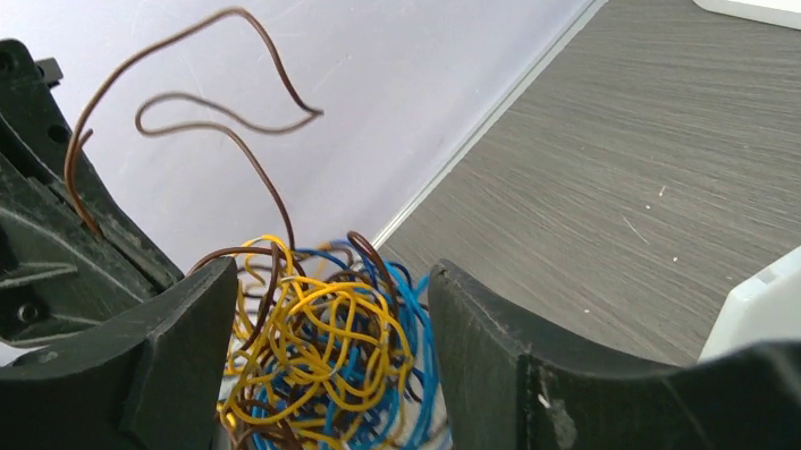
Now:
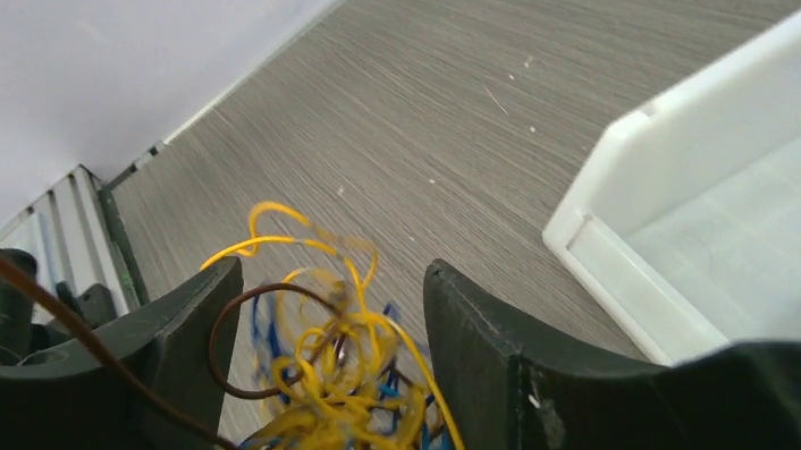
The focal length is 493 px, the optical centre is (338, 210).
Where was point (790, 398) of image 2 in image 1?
on the gripper
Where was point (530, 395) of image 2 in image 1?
on the gripper
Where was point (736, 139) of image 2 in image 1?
out of view
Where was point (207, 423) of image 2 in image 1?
on the gripper
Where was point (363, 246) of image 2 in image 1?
hidden
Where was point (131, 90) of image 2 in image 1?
[315, 232]
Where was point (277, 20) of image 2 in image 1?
[424, 155]
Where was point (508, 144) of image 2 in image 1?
[654, 274]
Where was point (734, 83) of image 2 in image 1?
out of view
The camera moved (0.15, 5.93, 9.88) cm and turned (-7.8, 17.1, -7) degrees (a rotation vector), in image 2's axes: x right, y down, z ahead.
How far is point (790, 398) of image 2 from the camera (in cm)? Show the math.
In image 1: it moves with the camera, so can't triangulate
Estimated depth ~ 3.3 cm
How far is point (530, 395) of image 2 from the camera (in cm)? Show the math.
In image 1: it moves with the camera, so can't triangulate
Estimated depth ~ 6.7 cm
